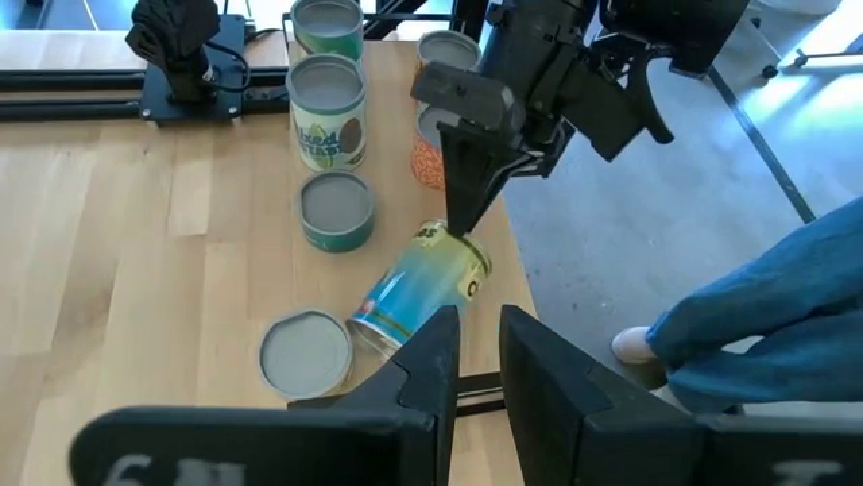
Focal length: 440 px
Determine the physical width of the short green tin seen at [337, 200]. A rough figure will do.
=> approximately 2 inches
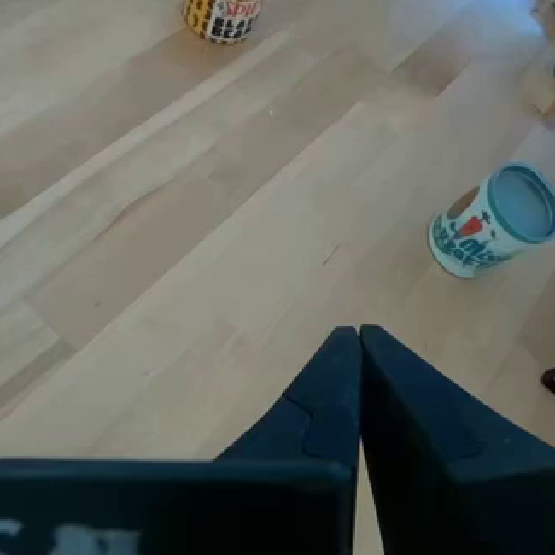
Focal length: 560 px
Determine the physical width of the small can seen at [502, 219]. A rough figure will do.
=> approximately 2 inches
